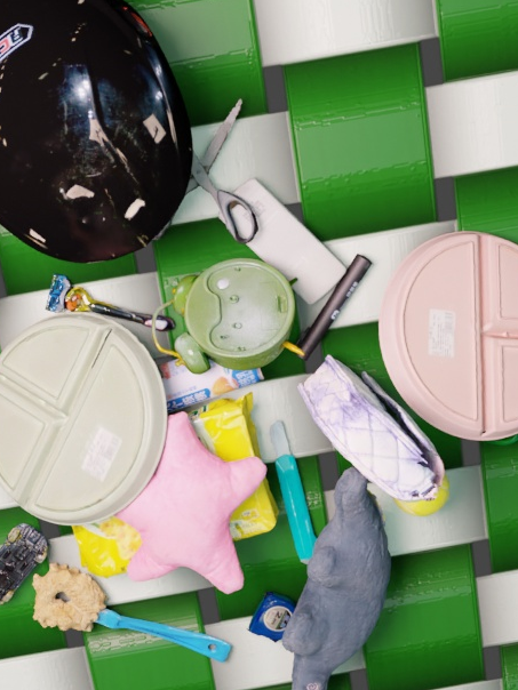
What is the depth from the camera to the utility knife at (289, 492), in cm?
122.1
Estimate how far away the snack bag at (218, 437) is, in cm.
118.2
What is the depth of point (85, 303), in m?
1.14
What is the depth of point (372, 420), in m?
1.07
